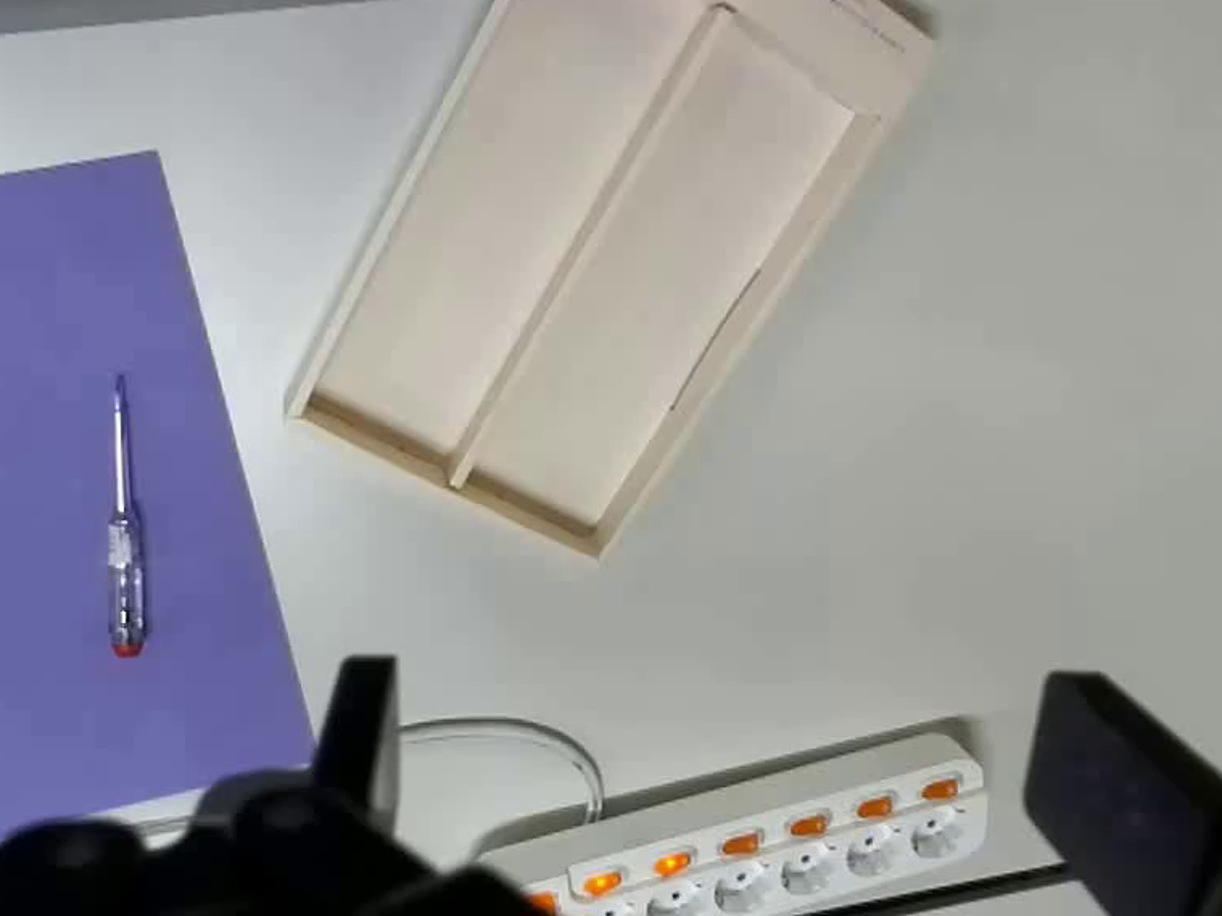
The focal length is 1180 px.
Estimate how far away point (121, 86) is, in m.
0.498
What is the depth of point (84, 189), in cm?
51.3
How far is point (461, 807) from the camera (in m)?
0.689
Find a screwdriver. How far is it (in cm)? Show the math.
Location: (126, 538)
Endpoints: (127, 414), (127, 657)
Span in pixels = 657 − 414 = 243 px
True span ≈ 12.6 cm
Depth = focal length × true span / span in pixels = 1180 × 12.6 / 243 = 61.2 cm
